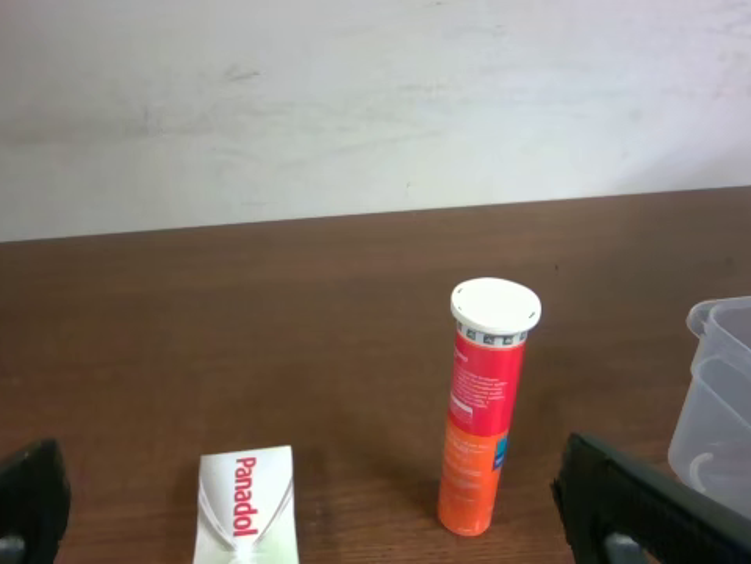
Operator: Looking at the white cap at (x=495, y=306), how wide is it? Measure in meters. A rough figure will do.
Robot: roughly 0.03 m
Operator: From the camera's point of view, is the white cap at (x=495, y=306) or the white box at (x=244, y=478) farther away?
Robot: The white box.
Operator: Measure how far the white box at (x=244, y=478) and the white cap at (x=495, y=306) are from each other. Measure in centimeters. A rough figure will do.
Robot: Somewhere around 15 cm.
